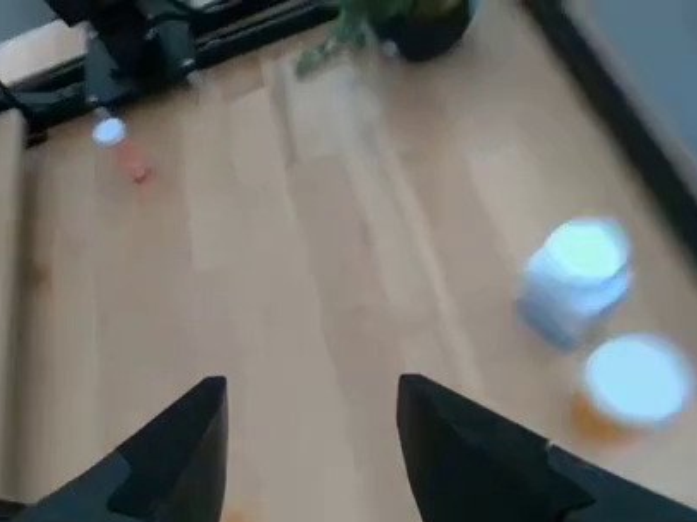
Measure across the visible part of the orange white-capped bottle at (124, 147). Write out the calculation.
True span ≈ 6.5 cm
Edges: (99, 122), (148, 172)
Span in pixels = √((148 − 99)² + (172 − 122)²) = 70 px
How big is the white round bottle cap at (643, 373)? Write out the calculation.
True span ≈ 5.1 cm
Edges: (602, 415), (671, 346)
Span in pixels = √((671 − 602)² + (415 − 346)²) = 98 px
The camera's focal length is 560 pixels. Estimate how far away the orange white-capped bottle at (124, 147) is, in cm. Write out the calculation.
Depth = focal length × true span / span in pixels = 560 × 6.5 / 70 = 52.0 cm
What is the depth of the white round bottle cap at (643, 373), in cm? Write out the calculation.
Depth = focal length × true span / span in pixels = 560 × 5.1 / 98 = 29.1 cm
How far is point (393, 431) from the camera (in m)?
0.368
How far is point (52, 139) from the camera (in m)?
0.609
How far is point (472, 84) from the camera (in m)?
0.475
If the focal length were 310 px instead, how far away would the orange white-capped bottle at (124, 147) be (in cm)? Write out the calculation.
Depth = focal length × true span / span in pixels = 310 × 6.5 / 70 = 28.8 cm
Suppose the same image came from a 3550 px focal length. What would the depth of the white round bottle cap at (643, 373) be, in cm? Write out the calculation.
Depth = focal length × true span / span in pixels = 3550 × 5.1 / 98 = 184.7 cm
